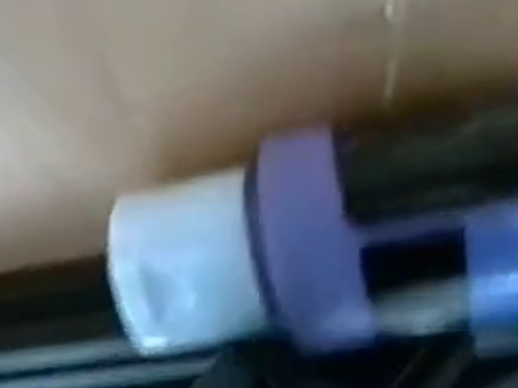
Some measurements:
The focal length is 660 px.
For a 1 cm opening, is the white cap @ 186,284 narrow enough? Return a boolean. false
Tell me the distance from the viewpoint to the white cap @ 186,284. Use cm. 10.8
